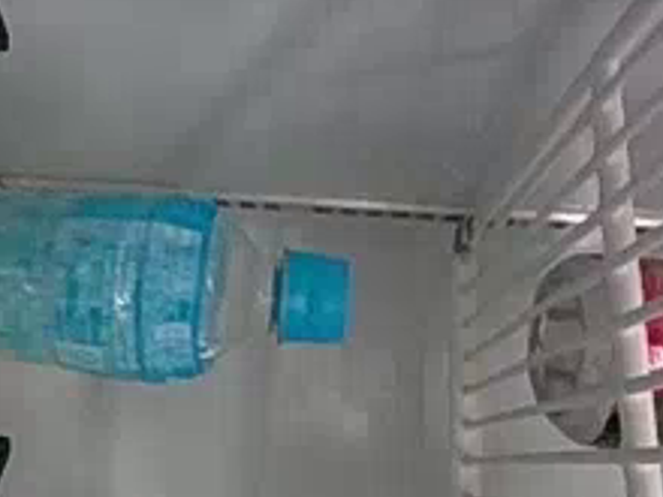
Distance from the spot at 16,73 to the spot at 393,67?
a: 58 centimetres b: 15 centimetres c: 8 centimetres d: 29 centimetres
b
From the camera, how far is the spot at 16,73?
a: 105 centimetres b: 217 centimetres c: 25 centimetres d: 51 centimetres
c
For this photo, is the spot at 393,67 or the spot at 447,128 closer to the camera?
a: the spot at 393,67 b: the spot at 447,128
a
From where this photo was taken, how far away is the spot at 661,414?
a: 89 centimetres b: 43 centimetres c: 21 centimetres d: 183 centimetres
c
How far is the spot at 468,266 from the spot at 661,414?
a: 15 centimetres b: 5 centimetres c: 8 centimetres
a
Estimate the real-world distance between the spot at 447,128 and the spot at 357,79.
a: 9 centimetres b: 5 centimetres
b
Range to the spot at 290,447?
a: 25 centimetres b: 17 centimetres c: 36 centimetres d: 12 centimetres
c
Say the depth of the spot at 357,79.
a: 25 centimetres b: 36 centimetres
a
